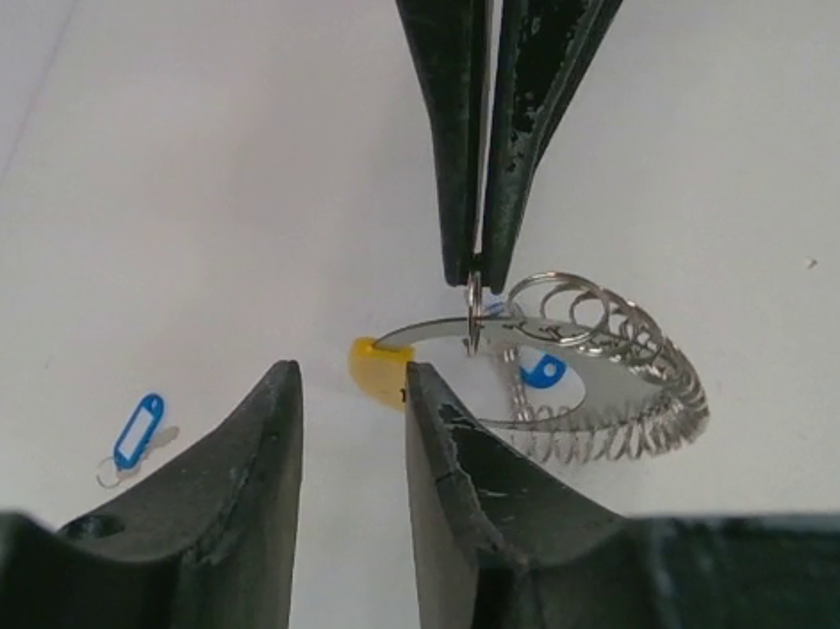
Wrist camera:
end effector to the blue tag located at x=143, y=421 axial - 15.1 centimetres
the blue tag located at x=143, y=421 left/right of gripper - Left
